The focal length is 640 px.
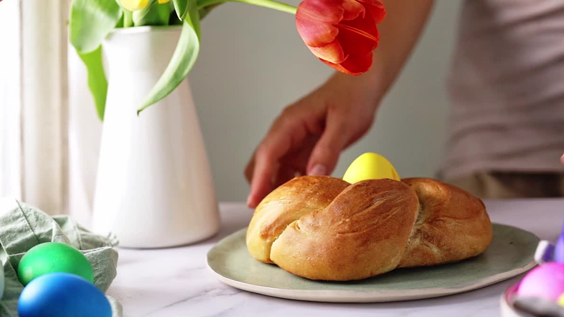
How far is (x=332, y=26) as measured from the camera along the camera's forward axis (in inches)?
20.3

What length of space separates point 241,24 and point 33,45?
2.79ft

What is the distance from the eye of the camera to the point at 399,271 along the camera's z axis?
0.55 meters

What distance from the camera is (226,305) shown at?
1.67 ft

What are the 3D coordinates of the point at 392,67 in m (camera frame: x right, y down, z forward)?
(0.19, -0.16, 1.13)

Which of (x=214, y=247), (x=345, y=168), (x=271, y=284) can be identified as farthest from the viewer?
(x=345, y=168)

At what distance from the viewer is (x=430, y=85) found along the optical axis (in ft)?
5.79

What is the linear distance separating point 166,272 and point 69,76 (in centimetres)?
42

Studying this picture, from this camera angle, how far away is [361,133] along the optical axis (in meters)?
1.06

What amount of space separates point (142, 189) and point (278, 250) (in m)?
0.20

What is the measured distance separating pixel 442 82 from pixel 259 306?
1.38 metres

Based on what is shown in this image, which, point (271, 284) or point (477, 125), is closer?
point (271, 284)

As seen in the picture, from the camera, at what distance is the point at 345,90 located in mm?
1028

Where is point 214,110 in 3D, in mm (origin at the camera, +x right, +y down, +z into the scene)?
(-175, -126, 1680)

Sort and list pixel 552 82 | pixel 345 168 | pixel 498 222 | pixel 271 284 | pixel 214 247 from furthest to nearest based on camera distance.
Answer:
1. pixel 345 168
2. pixel 552 82
3. pixel 498 222
4. pixel 214 247
5. pixel 271 284

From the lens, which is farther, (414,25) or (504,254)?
(414,25)

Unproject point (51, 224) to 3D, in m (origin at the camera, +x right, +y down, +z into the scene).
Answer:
(-0.20, 0.06, 0.56)

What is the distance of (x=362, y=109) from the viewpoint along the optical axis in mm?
1047

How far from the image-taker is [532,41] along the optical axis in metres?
1.14

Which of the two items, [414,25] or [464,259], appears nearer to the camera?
[464,259]

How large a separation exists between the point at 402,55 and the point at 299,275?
715mm

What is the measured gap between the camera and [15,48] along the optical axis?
2.69 ft

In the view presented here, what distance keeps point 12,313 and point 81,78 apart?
56 cm
